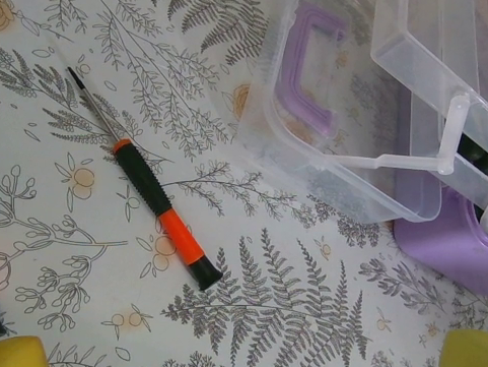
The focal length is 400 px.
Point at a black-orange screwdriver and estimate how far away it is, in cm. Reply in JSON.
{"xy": [129, 159], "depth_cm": 21.8}
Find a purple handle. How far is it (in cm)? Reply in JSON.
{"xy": [309, 16], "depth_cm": 35.8}
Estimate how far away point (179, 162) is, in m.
0.24
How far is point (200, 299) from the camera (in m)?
0.23
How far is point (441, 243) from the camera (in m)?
0.30
